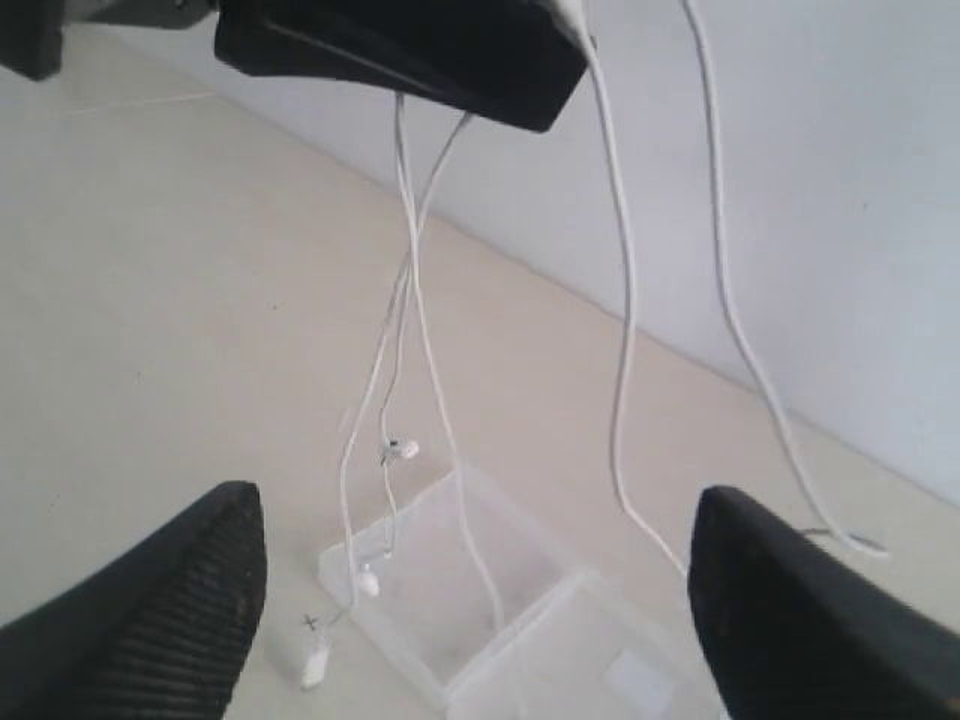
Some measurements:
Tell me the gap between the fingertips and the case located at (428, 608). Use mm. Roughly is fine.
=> Around 290 millimetres to the case located at (428, 608).
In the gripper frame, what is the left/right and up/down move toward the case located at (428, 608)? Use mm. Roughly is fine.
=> Move the gripper 23 millimetres left and 198 millimetres down.
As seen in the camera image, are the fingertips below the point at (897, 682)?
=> No.
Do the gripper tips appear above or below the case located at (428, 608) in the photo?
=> In the photo, the gripper tips are above the case located at (428, 608).
